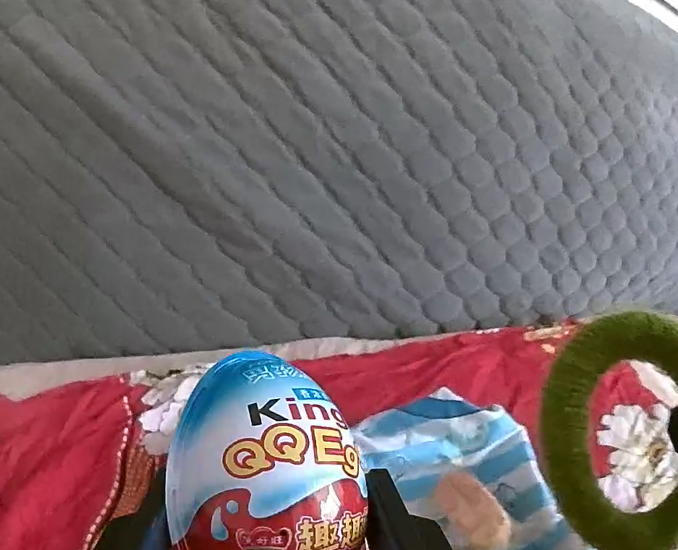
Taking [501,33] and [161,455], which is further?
[501,33]

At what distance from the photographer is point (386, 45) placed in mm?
492

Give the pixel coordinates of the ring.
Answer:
(634, 435)

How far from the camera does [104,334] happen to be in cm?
51.7

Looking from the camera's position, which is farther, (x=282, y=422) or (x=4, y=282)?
(x=4, y=282)

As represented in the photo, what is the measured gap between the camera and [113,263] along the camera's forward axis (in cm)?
49.2

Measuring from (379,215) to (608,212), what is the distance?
1.381ft

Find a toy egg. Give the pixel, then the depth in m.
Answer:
(265, 489), 0.083 m

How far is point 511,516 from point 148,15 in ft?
2.042

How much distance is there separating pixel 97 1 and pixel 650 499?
79.6 centimetres

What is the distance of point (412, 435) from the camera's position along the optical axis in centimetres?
37.6

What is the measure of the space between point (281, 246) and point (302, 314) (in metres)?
0.097

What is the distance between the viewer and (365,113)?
51.8 cm

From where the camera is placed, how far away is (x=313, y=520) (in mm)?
81

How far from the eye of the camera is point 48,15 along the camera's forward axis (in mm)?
371

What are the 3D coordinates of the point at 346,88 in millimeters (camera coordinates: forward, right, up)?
(502, 15, 223)

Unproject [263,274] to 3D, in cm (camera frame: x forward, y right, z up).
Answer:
(55.1, -9.3, 0.2)

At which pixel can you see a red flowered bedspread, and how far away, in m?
[32,495], 0.302 m

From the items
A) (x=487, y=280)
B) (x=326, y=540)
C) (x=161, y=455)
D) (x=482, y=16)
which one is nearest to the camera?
(x=326, y=540)

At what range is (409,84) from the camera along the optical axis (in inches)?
20.33
